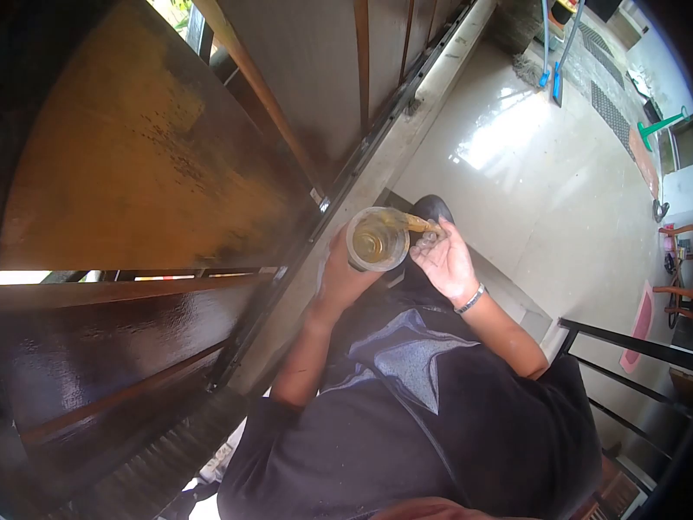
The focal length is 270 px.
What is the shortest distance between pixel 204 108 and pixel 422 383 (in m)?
0.315

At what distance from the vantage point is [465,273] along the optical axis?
1.238 ft

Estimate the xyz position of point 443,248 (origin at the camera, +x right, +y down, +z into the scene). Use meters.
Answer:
(0.162, -0.019, 0.424)

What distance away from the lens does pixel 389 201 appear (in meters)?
1.045

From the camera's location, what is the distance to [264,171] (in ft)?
0.832

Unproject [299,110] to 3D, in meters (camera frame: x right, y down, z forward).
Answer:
(-0.087, -0.300, 0.468)

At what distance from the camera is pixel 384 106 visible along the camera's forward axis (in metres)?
0.495

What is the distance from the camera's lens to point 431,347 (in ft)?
1.030

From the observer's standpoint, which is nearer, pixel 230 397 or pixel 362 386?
pixel 362 386

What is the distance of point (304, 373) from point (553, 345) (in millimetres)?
1185

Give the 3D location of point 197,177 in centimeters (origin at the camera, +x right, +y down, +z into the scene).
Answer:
(-10.7, -6.1, 16.6)

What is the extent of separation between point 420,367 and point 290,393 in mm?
236

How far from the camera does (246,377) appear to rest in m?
0.685

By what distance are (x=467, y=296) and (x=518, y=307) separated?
3.802 feet

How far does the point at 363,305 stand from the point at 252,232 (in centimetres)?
33.4

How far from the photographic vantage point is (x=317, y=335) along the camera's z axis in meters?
0.399

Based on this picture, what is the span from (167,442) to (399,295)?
0.600m

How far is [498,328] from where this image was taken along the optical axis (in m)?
0.364

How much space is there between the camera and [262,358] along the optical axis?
0.684 metres
